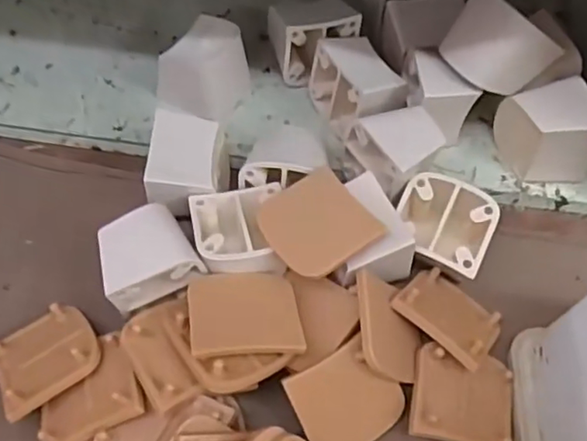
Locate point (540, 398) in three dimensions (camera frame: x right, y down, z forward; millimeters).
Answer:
(123, 89, 300)

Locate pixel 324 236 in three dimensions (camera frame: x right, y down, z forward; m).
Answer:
(0.016, 0.008, 0.303)

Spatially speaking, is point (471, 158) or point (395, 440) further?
point (471, 158)

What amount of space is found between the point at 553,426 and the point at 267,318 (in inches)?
5.85

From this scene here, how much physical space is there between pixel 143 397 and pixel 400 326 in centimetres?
13.1

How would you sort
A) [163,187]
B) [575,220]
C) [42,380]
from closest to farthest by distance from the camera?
[42,380] < [163,187] < [575,220]

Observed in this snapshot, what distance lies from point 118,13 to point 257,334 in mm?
278

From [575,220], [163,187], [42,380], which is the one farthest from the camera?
[575,220]

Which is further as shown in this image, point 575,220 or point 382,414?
point 575,220

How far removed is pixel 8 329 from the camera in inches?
12.67

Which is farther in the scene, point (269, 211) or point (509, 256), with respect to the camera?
point (509, 256)

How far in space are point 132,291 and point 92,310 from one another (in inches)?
3.01

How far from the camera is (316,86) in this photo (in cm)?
39.2

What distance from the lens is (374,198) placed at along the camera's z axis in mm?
321

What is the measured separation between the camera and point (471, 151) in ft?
1.270

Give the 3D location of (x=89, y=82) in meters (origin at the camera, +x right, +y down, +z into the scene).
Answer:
(-0.137, -0.093, 0.404)

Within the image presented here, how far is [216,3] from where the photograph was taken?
0.452 meters

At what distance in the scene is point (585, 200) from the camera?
370 millimetres

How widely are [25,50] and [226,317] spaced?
25.6cm

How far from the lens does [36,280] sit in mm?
344

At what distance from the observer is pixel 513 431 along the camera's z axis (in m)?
0.304

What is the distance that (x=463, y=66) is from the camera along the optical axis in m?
0.345

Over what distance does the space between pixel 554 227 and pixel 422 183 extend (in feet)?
0.322
